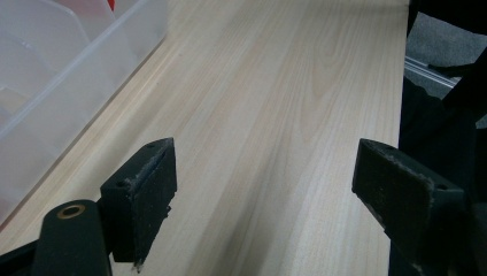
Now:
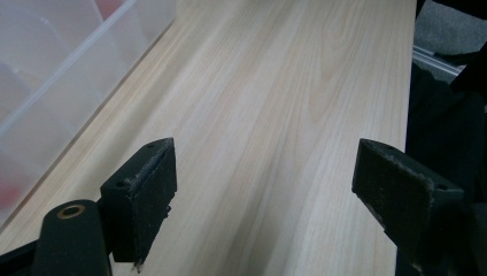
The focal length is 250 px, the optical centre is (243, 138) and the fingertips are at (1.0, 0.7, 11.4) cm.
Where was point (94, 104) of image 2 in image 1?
[80, 124]
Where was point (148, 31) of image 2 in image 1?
[138, 49]
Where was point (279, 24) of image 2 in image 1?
[271, 42]
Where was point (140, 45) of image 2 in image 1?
[130, 63]
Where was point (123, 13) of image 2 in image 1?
[111, 32]
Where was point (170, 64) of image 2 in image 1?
[160, 82]
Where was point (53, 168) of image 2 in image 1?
[35, 190]
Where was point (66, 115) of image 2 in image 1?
[49, 137]
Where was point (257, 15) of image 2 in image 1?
[250, 32]
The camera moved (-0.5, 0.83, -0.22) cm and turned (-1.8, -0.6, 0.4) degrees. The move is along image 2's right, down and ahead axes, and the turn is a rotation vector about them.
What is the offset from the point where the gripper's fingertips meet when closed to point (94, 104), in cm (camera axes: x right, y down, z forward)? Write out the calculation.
Match in image 1: (80, 124)
Lens distortion: small
Without the rotation = (80, 124) rotated by (1.8, 0.6, -0.4) degrees = (83, 117)
Disparity in y = 117 - 104 = 13 px
Pixels from centre = 117 - 138 = -21 px
Depth = (focal length * move down - pixels from centre * move ahead) / disparity = (250 * 0.83 - (-21) * (-0.22)) / 13 = (207.5 - 4.62) / 13 = 202.88 / 13 = 15.6 cm
Right of the camera = (x - centre x) * depth / focal length = (94 - 243) * 15.6 / 250 = -9.3 cm
Down from the camera = (y - centre y) * depth / focal length = (104 - 138) * 15.6 / 250 = -2.1 cm
Offset = (right, down, depth) - fingertips = (-9.3, -2.1, 15.6) - (1.0, 0.7, 11.4) = (-10.3, -2.8, 4.2) cm
Would closing now pinch that exact spot? no
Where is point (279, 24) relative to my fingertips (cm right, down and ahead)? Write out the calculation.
Match in image 1: (271, 42)
Lens distortion: small
Without the rotation = (271, 42) rotated by (1.8, 0.6, -0.4) degrees = (273, 33)
Disparity in y = 33 - 24 = 9 px, too small to triangulate
Depth by eye ≈ 22.1 cm
Right of the camera = (x - centre x) * depth / focal length = (279 - 243) * 22.1 / 250 = 3.2 cm
Down from the camera = (y - centre y) * depth / focal length = (24 - 138) * 22.1 / 250 = -10.1 cm
Offset = (right, down, depth) - fingertips = (3.2, -10.1, 22.1) - (1.0, 0.7, 11.4) = (2.2, -10.8, 10.7) cm
Would closing now pinch that exact spot? no
